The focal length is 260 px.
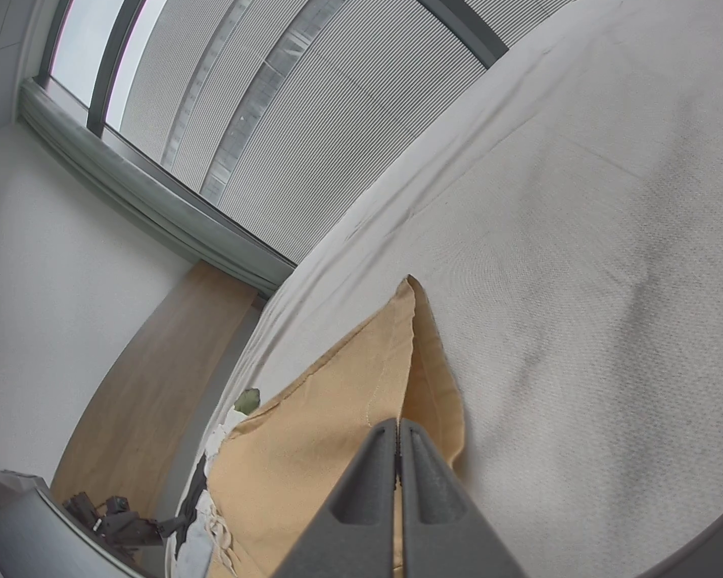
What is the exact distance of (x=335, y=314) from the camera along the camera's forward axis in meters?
0.41

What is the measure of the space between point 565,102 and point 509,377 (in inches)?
11.68

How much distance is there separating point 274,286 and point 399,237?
1219mm

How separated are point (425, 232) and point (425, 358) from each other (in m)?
0.18

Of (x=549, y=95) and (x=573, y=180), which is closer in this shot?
(x=573, y=180)

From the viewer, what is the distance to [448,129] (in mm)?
516

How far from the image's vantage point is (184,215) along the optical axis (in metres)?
1.19

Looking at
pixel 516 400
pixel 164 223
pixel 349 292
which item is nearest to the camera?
pixel 516 400

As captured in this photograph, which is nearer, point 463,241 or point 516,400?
point 516,400

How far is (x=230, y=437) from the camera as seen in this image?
41.8cm

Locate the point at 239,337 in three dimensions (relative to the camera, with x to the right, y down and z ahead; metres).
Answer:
(-0.646, 0.253, 1.313)

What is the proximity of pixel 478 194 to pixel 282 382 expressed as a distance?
41.6 cm

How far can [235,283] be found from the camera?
1437 mm

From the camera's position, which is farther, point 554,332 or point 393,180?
point 393,180

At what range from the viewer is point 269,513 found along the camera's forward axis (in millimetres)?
185

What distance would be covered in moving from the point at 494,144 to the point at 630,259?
0.26 m

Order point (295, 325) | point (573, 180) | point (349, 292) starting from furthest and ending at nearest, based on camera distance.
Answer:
1. point (295, 325)
2. point (349, 292)
3. point (573, 180)

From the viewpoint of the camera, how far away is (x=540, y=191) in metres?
0.17

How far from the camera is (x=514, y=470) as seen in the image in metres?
0.09

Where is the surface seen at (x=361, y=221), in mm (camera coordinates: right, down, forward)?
(-2, -171, 654)

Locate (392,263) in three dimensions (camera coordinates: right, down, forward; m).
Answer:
(0.039, -0.032, 0.329)

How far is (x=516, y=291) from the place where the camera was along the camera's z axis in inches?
5.61

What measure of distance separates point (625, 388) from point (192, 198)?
168.5cm
